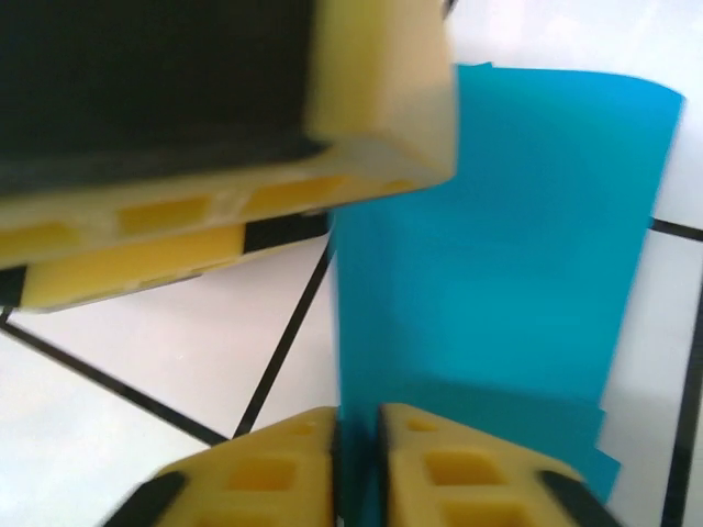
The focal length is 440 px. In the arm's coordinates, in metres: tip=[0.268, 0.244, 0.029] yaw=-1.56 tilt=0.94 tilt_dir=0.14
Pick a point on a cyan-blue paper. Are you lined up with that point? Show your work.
Cyan-blue paper: pixel (484, 280)
Spot straight below the gripper: (367, 432)
Gap right in the picture ≈ 0.032 m
Gap up in the picture ≈ 0.038 m
Picture right, in the arm's axes = (cos(yaw), sin(yaw)) = (cos(-1.56), sin(-1.56)) = (0.011, -1.000)
Picture up, in the arm's axes = (-sin(yaw), cos(yaw)) = (1.000, 0.011)
Move = gap right * picture right + gap up * picture up = 0.032 * (0.011, -1.000) + 0.038 * (1.000, 0.011) = (0.038, -0.032) m
Goal = tip + move = (0.268, 0.244) + (0.038, -0.032) = (0.306, 0.212) m
Distance to move = sqrt(0.038^2 + (-0.032)^2) = 0.050 m
Lined up (within 0.02 m)? 0.050 >= 0.02, so no
